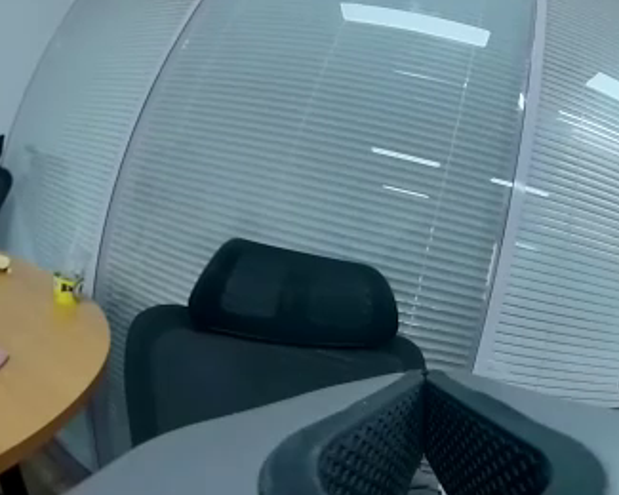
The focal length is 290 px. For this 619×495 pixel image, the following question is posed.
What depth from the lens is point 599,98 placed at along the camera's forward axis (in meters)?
0.45

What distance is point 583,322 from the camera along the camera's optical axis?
0.47 metres

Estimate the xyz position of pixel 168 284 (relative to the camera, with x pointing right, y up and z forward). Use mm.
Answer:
(-367, -96, 774)

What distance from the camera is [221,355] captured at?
464mm

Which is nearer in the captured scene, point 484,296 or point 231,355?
point 231,355

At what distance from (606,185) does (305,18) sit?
965 mm

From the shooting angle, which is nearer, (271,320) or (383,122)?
(271,320)

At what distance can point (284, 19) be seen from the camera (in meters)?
0.73

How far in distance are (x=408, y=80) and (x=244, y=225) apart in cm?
53.7

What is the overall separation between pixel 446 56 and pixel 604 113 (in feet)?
1.58

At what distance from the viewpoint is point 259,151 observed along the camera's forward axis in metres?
0.72

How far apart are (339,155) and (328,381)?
1.583ft

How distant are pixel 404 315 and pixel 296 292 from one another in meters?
0.26

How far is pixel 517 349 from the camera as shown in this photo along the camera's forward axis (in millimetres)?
526

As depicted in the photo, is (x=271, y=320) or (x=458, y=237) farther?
(x=458, y=237)

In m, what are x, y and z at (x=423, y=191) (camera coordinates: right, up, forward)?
(0.251, 0.128, 0.602)

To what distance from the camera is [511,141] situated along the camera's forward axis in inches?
21.32

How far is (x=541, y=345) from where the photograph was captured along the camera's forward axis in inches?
19.97

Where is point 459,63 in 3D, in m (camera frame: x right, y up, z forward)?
(0.354, 0.485, 0.585)

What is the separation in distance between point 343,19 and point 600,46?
79.9cm

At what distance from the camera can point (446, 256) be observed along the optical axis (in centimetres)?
58.2
